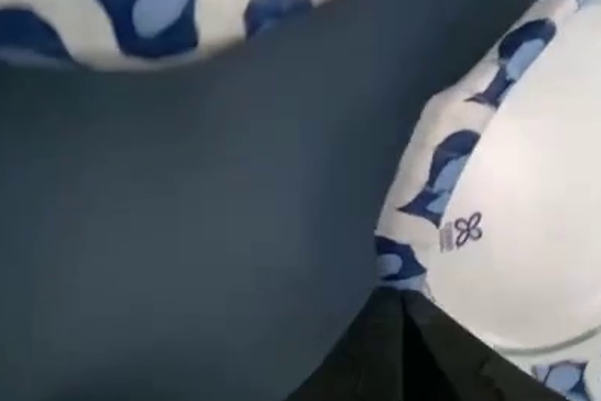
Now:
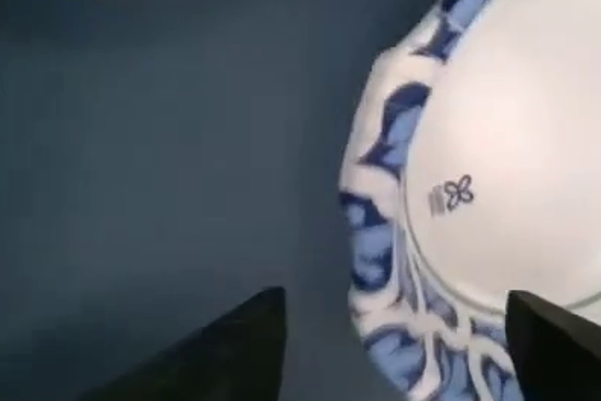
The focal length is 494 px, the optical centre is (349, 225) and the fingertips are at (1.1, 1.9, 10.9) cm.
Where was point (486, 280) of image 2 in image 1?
[486, 314]
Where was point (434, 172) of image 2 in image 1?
[453, 212]
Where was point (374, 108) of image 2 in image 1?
[423, 154]
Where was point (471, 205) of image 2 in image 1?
[478, 242]
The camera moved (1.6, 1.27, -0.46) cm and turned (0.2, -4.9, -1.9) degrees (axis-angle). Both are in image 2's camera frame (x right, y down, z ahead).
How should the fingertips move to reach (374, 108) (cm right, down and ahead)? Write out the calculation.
Match in image 1: (423, 154)
Lens distortion: small
With the camera's turn undone = (423, 154) rotated by (-0.2, 4.9, 1.9) degrees = (469, 158)
Disparity in x = 469 − 374 = 95 px
Pixels from centre = 469 − 349 = 120 px
Depth = (focal length × move right − pixels from centre × move ahead) ÷ disparity = (494 × 1.6 − 120 × (-0.46)) ÷ 95 = (790.4 − (-55.2)) ÷ 95 = 845.6 ÷ 95 = 8.9 cm
Right of the camera = (x − centre x) × depth ÷ focal length = (374 − 349) × 8.9 ÷ 494 = 0.5 cm
Down from the camera = (y − centre y) × depth ÷ focal length = (108 − 225) × 8.9 ÷ 494 = -2.1 cm
From the fingertips = (right, down, depth) − fingertips = (0.5, -2.1, 8.9) − (1.1, 1.9, 10.9) = (-0.6, -4.0, -2.0) cm
Would closing now pinch that exact spot? no
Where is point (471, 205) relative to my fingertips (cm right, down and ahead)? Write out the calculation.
Match in image 1: (478, 242)
Lens distortion: small
With the camera's turn undone = (478, 242) rotated by (-0.2, 4.9, 1.9) degrees = (524, 249)
Disparity in x = 524 − 471 = 53 px
Pixels from centre = 524 − 349 = 175 px
Depth = (focal length × move right − pixels from centre × move ahead) ÷ disparity = (494 × 1.6 − 175 × (-0.46)) ÷ 53 = (790.4 − (-80.5)) ÷ 53 = 870.9 ÷ 53 = 16.4 cm
Right of the camera = (x − centre x) × depth ÷ focal length = (471 − 349) × 16.4 ÷ 494 = 4.1 cm
Down from the camera = (y − centre y) × depth ÷ focal length = (205 − 225) × 16.4 ÷ 494 = -0.7 cm
From the fingertips = (right, down, depth) − fingertips = (4.1, -0.7, 16.4) − (1.1, 1.9, 10.9) = (3.0, -2.6, 5.5) cm
Would closing now pinch that exact spot? no
